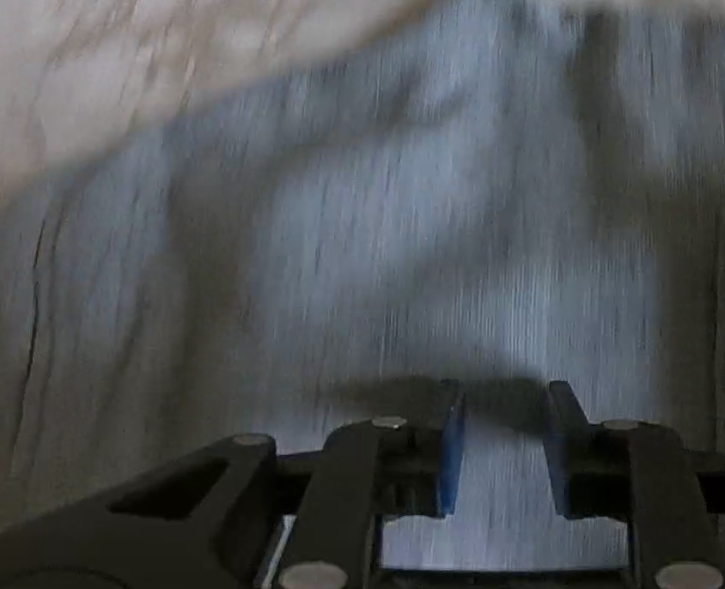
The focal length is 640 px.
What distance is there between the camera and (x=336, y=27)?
0.817 ft

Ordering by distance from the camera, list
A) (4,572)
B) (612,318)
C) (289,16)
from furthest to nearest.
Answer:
(289,16) > (612,318) > (4,572)

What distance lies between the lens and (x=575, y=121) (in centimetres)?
19.5

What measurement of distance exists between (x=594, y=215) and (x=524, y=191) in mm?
24

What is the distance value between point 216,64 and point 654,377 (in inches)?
8.64

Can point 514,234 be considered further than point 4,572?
Yes

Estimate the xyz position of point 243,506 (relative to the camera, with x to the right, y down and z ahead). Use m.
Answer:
(-0.017, 0.028, 0.081)

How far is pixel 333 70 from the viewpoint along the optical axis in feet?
0.79

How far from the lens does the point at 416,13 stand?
0.24 meters

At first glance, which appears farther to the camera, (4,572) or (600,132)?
(600,132)

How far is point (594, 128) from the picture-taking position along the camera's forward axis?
0.19 m

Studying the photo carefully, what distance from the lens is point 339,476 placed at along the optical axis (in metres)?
0.09

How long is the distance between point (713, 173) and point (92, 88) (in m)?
0.29

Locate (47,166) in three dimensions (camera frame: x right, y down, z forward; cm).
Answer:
(-16.3, -6.0, 29.5)

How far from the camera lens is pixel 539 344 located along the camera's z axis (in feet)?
0.58

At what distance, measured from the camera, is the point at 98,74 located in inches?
11.85

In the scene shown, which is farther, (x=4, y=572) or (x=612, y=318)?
(x=612, y=318)

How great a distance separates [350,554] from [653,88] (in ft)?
0.60

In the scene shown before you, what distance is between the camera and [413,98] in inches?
8.59

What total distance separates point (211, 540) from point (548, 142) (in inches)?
6.61

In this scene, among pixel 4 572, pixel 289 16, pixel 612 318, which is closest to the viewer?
pixel 4 572

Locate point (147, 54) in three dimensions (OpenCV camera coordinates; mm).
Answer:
(-111, -114, 291)

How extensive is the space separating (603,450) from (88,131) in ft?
0.92
